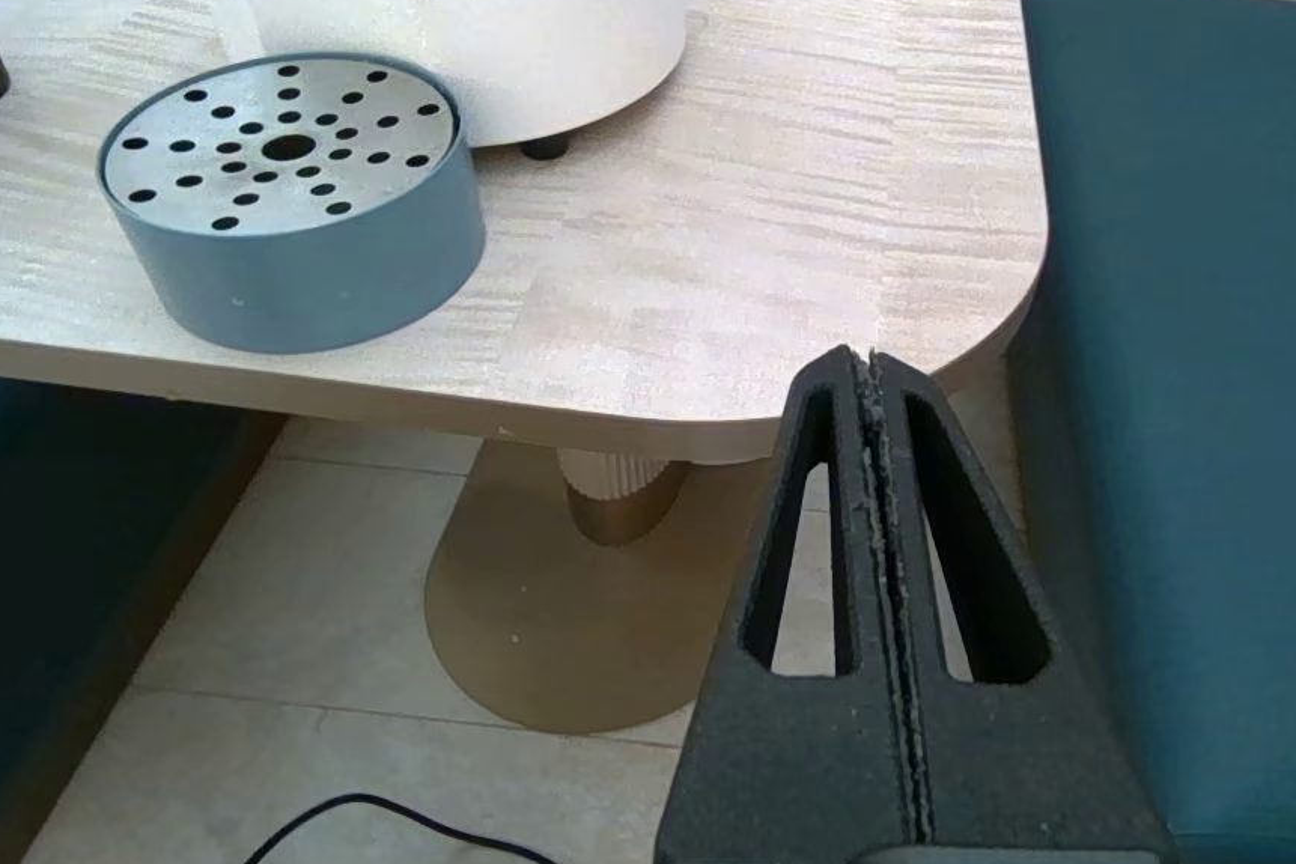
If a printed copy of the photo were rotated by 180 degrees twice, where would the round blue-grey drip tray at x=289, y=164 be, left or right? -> left
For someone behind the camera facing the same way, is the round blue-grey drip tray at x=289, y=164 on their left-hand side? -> yes
